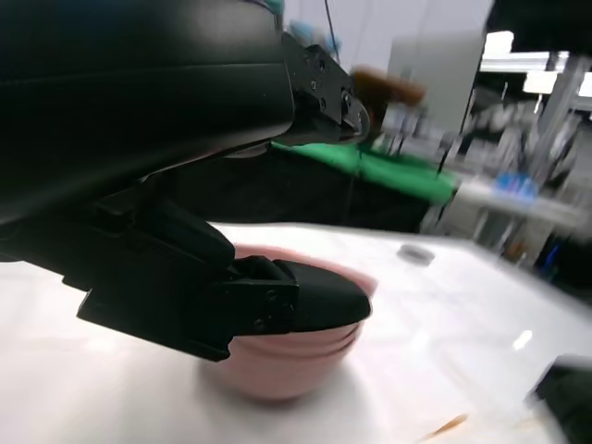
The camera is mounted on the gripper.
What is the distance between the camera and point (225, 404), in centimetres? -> The depth is 24.0 centimetres.
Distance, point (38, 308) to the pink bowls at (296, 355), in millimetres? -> About 215 millimetres.
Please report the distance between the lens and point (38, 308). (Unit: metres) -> Depth: 0.282 metres.
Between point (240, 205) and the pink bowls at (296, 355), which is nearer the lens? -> The pink bowls at (296, 355) is the nearer one.
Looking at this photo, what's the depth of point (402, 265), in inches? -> 22.5 inches, roughly.
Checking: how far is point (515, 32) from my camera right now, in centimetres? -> Approximately 385.7 centimetres.
